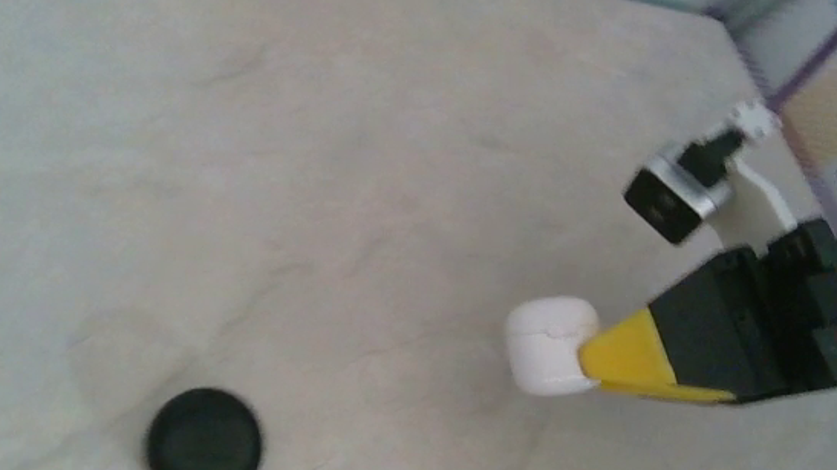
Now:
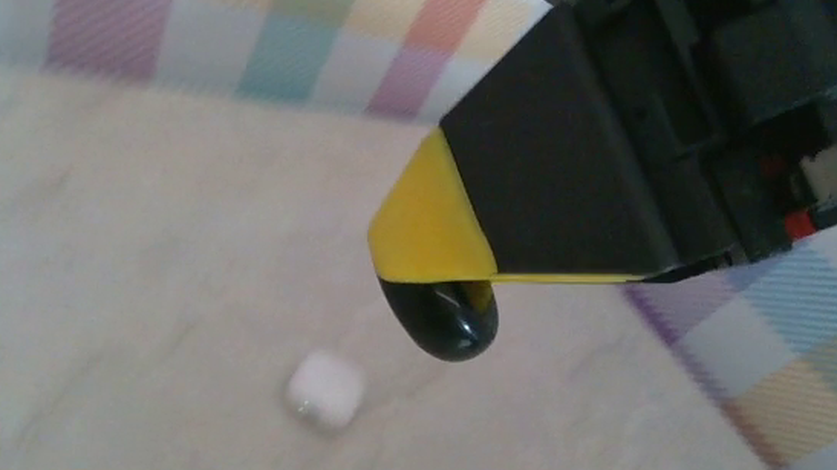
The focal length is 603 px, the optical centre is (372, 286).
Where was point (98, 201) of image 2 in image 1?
[298, 81]
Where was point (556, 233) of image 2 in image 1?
moved
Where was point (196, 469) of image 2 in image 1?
[373, 401]
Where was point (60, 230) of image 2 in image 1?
[259, 113]
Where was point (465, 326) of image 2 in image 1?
moved
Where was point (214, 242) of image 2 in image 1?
[411, 142]
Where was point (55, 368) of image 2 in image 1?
[248, 273]
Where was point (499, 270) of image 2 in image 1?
moved
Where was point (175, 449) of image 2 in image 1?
[354, 377]
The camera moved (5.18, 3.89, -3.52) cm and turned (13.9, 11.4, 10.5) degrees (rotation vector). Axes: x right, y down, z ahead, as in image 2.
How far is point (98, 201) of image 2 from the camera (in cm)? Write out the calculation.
Same point in image 1: (298, 81)
Lens distortion: small
With the camera's turn undone = (298, 81) rotated by (-13.9, -11.4, -10.5) degrees = (155, 256)
Parallax in x = 155 - 98 = 57 px
Pixels from centre = 155 - 372 = -217 px
Depth = (focal length * move right - pixels from centre * move ahead) / parallax = (603 * 5.18 - (-217) * (-3.52)) / 57 = (3123.54 - 763.84) / 57 = 2359.7 / 57 = 41.4 cm
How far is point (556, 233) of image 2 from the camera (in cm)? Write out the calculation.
Same point in image 1: it moved, so can't triangulate
Estimated depth ≈ 12.4 cm
